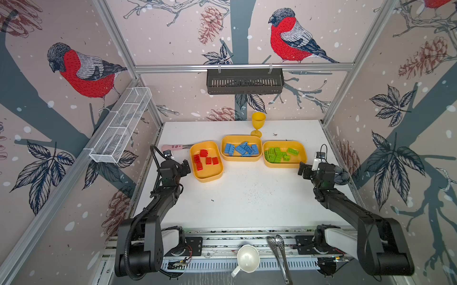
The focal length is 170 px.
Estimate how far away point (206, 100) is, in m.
1.165
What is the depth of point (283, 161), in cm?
103.3
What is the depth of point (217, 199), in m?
0.890
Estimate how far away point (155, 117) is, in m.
1.221
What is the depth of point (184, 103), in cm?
117.3
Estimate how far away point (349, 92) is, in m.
1.040
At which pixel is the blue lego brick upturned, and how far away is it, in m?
(229, 148), 1.068 m
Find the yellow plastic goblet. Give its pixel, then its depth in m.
(258, 119), 1.062 m
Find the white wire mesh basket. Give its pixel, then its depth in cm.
(128, 111), 87.2 cm
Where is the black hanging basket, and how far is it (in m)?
(270, 81), 0.979 m
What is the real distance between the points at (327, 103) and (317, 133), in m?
0.219
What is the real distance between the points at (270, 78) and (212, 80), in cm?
33.1
